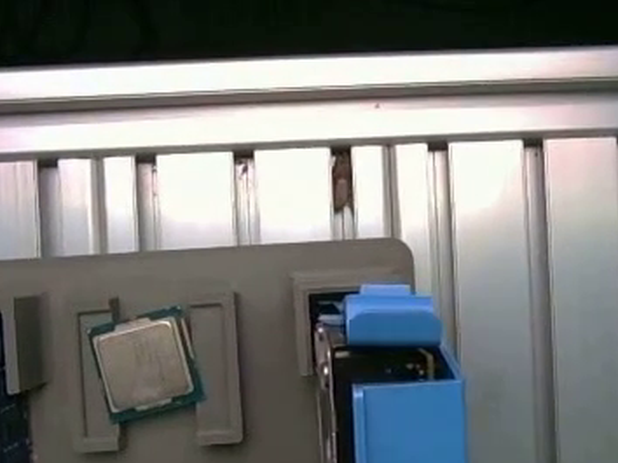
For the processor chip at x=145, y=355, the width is 1.4 in.
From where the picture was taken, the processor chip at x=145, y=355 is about 10.3 in away.
